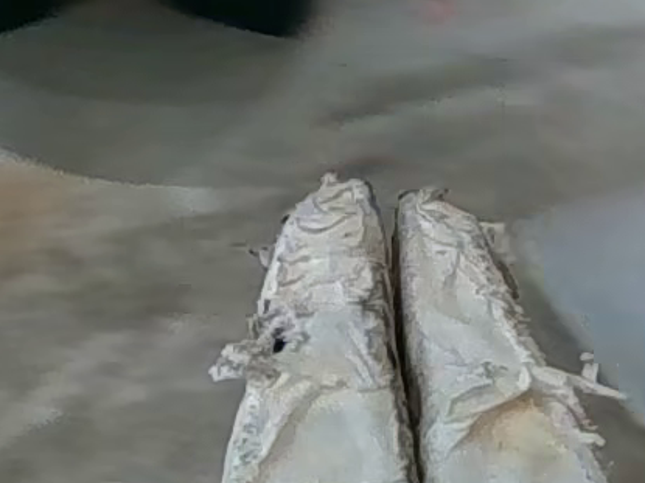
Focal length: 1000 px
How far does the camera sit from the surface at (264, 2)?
around 1289 millimeters
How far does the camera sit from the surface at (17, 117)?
around 1245 millimeters
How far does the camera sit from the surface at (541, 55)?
around 1264 millimeters
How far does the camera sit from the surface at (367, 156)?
around 1139 millimeters
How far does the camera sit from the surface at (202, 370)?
around 932 millimeters
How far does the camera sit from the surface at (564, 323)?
around 947 millimeters
